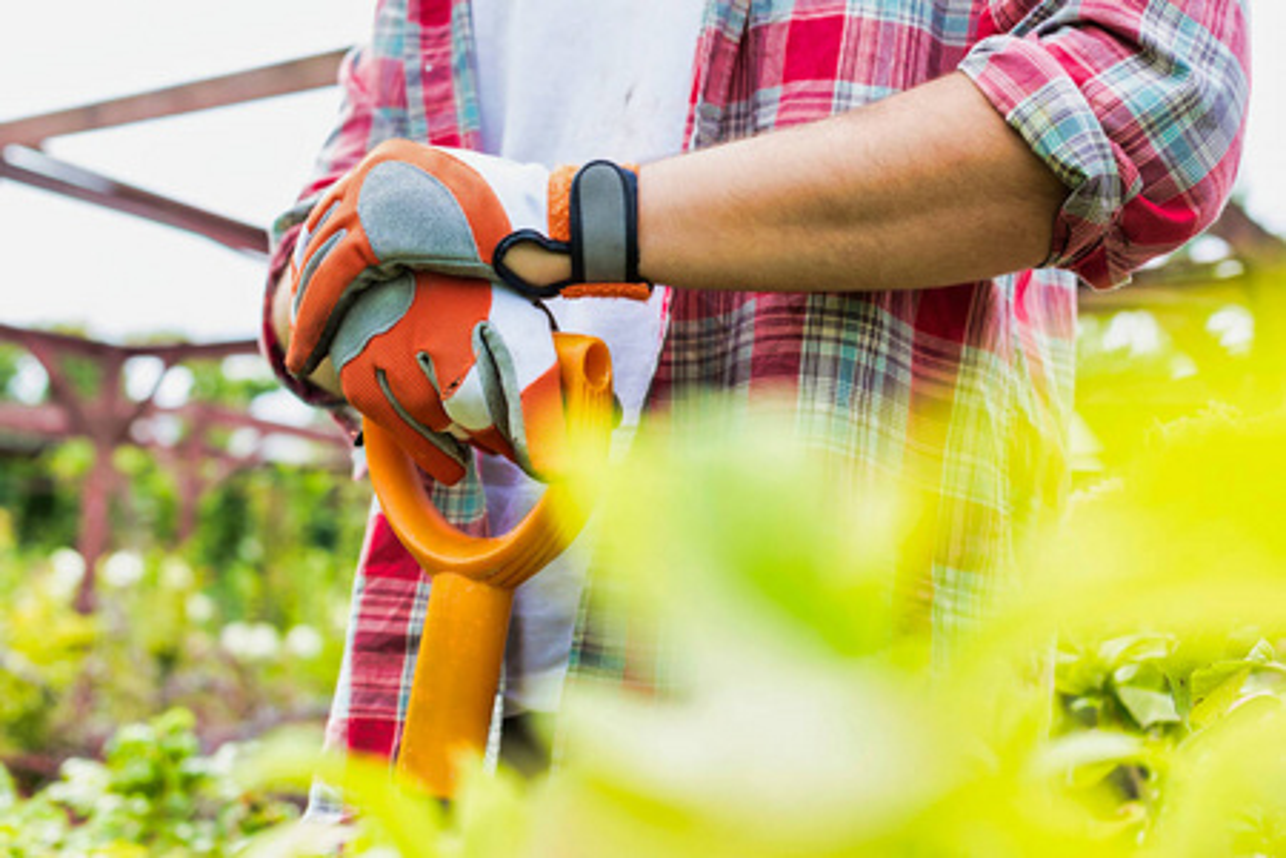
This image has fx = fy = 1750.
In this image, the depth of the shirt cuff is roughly 84.5 cm.
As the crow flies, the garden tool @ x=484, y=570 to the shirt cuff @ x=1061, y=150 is 36.5 cm.
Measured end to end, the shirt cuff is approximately 13.3 cm.
